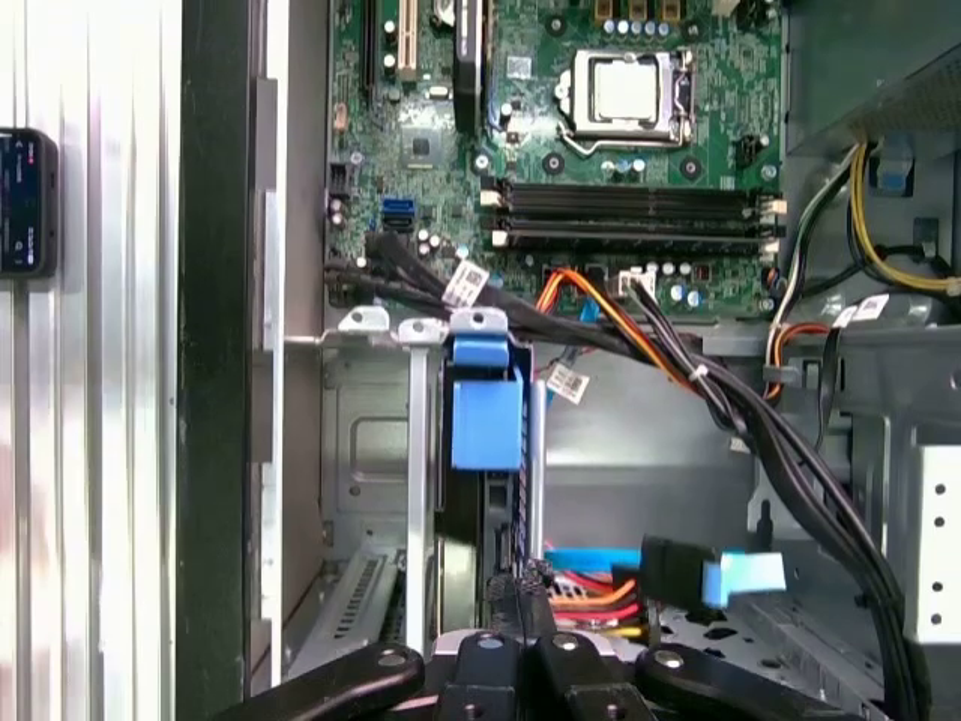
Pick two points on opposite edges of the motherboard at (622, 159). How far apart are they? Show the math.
True size ~ 24.5 cm
Endpoints: (331, 159), (780, 159)
Size in pixels = 780 - 331 = 449 px
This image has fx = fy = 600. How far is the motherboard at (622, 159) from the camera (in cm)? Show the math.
Depth = focal length * true size / size in pixels = 600 * 24.5 / 449 = 32.7 cm
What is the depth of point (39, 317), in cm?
33.0
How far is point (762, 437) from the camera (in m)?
0.246
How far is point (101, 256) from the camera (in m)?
0.330
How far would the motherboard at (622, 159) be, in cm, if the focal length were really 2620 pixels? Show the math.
Depth = focal length * true size / size in pixels = 2620 * 24.5 / 449 = 143.0 cm
